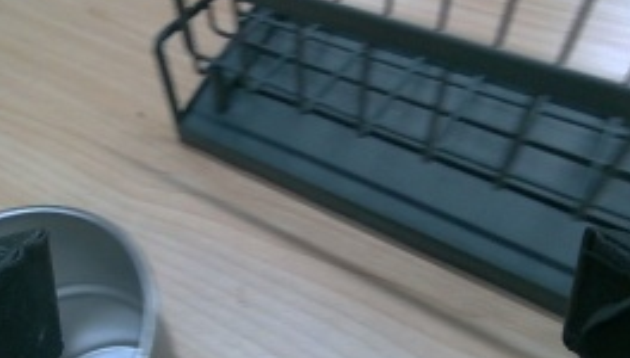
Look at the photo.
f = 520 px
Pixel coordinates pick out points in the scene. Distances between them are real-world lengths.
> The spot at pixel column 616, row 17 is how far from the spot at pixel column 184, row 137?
Around 27.0 centimeters, point to point.
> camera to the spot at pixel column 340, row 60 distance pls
26.8 centimeters from the camera.
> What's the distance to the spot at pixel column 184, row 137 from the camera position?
It's roughly 26.7 centimeters from the lens.
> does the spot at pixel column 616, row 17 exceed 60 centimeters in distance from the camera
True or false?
False
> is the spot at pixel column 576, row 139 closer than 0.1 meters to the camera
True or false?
False
